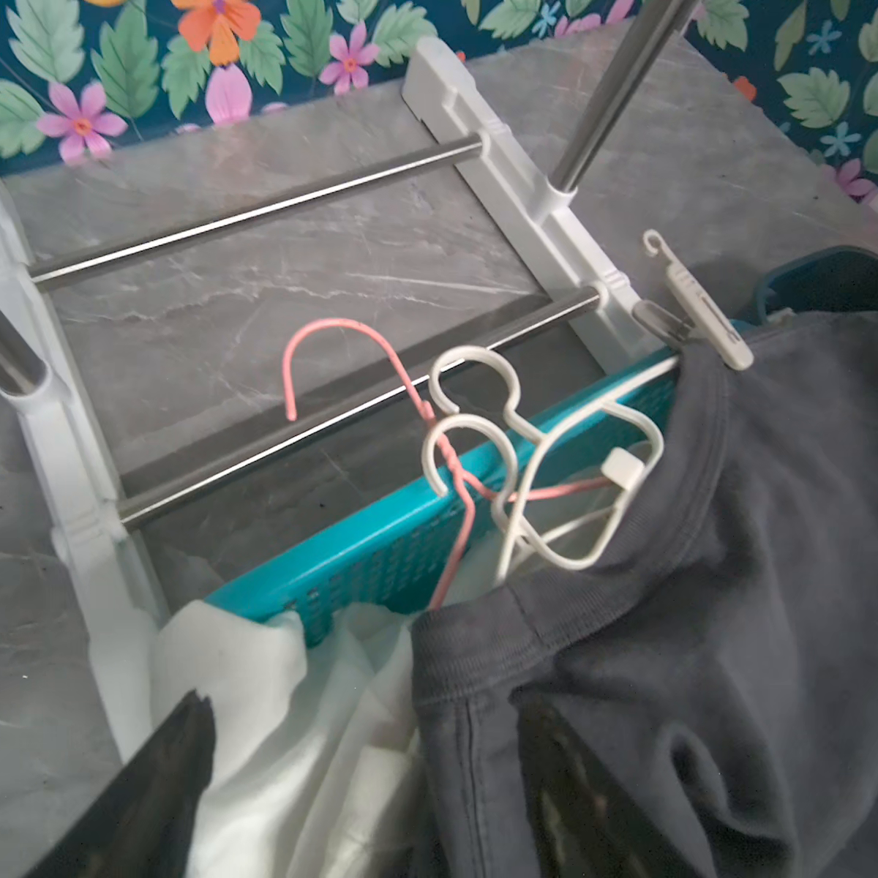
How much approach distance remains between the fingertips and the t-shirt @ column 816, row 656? About 5.8 centimeters.
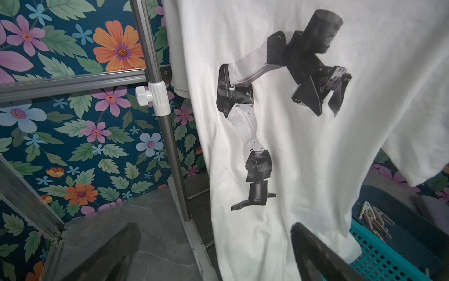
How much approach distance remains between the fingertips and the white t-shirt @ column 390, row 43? About 17.0 centimeters.
